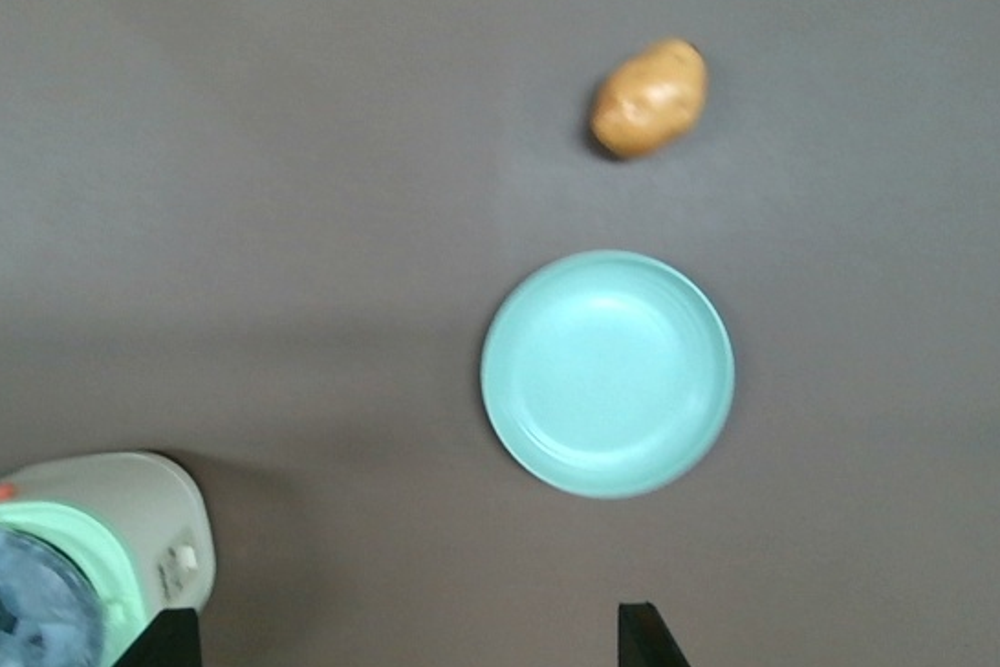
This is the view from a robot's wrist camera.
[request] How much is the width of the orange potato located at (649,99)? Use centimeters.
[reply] Around 9.2 centimeters, I'd say.
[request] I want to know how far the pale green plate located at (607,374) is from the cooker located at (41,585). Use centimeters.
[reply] My estimate is 43.0 centimeters.
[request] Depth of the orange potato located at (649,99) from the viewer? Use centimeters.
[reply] Roughly 50.1 centimeters.
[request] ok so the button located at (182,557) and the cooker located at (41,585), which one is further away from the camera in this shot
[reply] The button is further away.
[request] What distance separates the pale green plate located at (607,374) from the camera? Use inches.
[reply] I'd say 22.8 inches.
